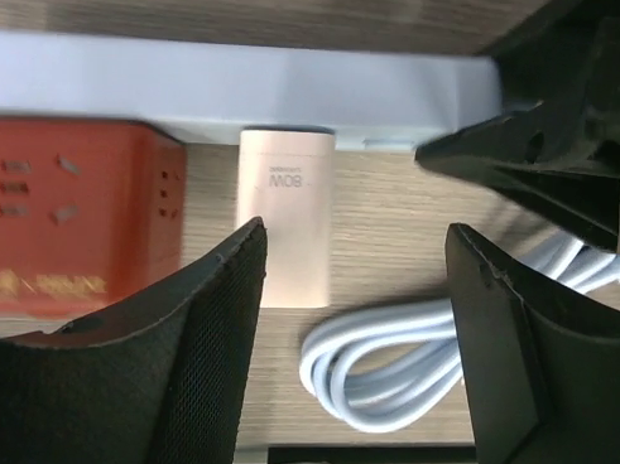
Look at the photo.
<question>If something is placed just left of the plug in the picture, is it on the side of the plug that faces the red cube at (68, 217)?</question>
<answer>Yes.</answer>
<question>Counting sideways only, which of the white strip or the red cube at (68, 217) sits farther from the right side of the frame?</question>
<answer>The red cube.</answer>
